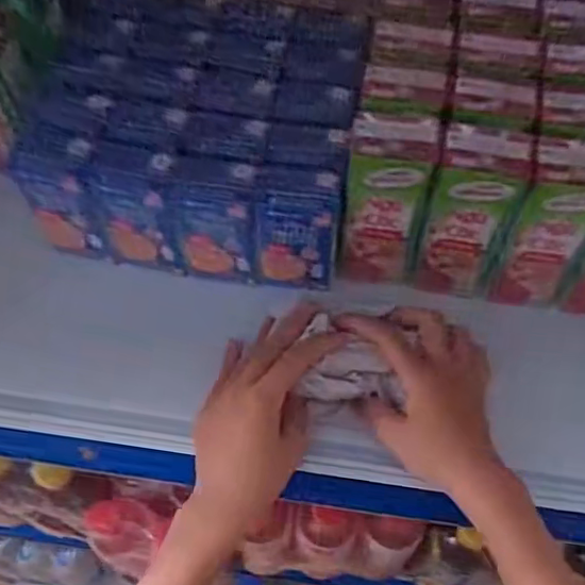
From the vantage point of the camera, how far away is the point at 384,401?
15.51 inches

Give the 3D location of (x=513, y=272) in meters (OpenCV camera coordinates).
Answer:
(0.151, -0.011, 0.435)

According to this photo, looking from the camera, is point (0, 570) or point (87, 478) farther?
point (0, 570)

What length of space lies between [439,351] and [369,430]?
7.0 centimetres

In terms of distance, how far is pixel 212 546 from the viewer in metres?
0.346

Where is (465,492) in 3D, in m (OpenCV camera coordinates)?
(0.105, 0.120, 0.358)

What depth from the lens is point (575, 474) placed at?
30.30 inches

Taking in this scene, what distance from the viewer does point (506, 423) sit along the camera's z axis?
853 millimetres

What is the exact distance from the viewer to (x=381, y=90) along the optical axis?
0.419 m

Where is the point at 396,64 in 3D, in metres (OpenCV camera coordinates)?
(0.066, -0.136, 0.433)

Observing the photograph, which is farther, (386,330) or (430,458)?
(386,330)

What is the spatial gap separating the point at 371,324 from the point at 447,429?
85 mm

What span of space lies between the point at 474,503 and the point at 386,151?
211mm

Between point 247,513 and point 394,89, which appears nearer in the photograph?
point 247,513

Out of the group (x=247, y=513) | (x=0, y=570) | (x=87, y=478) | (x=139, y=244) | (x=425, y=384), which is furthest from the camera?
(x=0, y=570)

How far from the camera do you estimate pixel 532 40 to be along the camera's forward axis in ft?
1.430

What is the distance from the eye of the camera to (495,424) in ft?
2.871

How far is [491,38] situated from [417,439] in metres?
0.259

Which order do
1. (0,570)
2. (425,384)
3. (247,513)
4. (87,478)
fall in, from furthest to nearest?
(0,570)
(87,478)
(425,384)
(247,513)

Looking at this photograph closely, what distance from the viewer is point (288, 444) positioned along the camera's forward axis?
378 millimetres

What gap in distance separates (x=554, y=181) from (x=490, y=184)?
3.6 centimetres

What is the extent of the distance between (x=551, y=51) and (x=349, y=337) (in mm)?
216

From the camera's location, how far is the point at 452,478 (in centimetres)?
36.5
